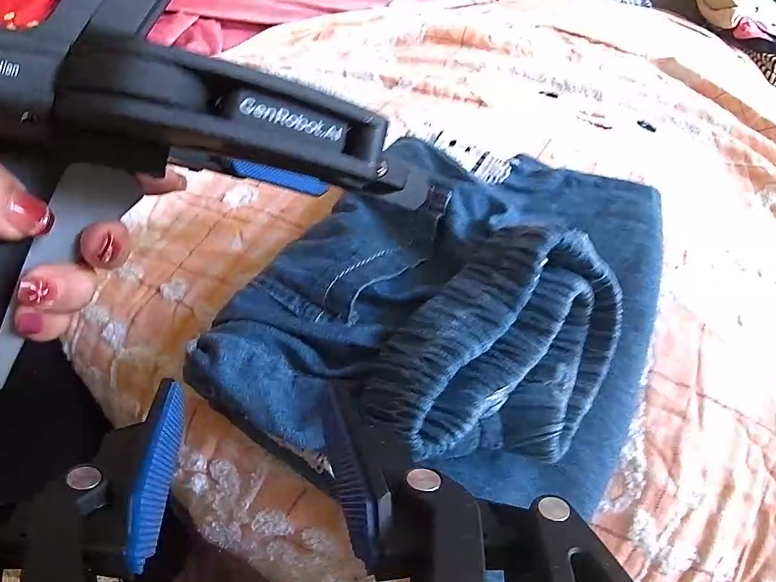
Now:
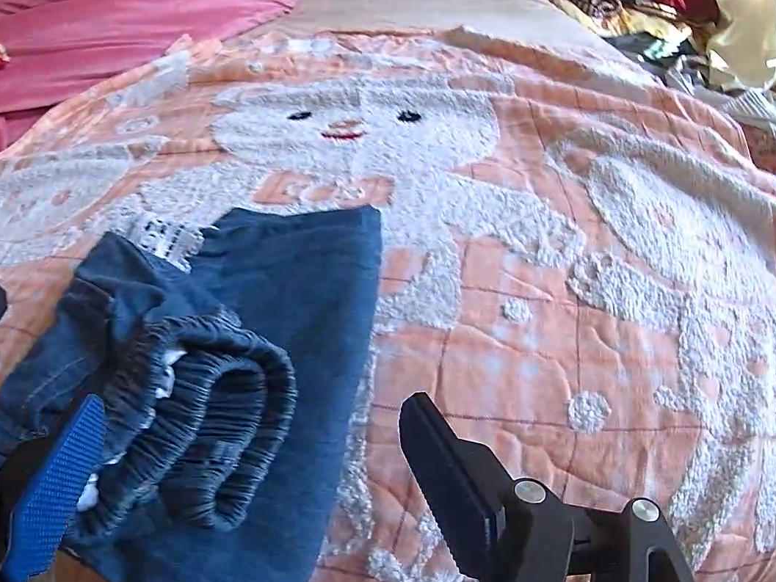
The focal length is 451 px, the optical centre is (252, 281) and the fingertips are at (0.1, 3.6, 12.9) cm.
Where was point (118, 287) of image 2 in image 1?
[451, 185]
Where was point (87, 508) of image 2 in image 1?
[423, 410]
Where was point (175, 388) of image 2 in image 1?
[534, 298]
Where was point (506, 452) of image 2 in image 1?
[738, 442]
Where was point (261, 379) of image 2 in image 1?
[588, 313]
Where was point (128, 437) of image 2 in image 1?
[495, 334]
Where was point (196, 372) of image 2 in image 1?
[560, 285]
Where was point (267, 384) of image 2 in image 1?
[591, 321]
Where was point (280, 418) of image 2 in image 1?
[603, 356]
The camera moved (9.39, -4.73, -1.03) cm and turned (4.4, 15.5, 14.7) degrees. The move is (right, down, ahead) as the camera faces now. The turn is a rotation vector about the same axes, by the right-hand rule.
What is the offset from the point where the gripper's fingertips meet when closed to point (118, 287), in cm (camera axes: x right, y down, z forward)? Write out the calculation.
Same point in image 1: (451, 185)
Lens distortion: too large to triangulate
Estimated depth ≈ 22.0 cm
Right of the camera ≈ -6.7 cm
Down from the camera ≈ 0.3 cm
From the fingertips = (right, down, depth) - fingertips = (-6.7, 0.3, 22.0) - (0.1, 3.6, 12.9) = (-6.8, -3.3, 9.1) cm
Between the fingers? no
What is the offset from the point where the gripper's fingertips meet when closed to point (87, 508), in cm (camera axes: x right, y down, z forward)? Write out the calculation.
Same point in image 1: (423, 410)
Lens distortion: too large to triangulate
Estimated depth ≈ 15.5 cm
Right of the camera ≈ -6.6 cm
Down from the camera ≈ 9.0 cm
From the fingertips = (right, down, depth) - fingertips = (-6.6, 9.0, 15.5) - (0.1, 3.6, 12.9) = (-6.7, 5.4, 2.6) cm
Between the fingers? no
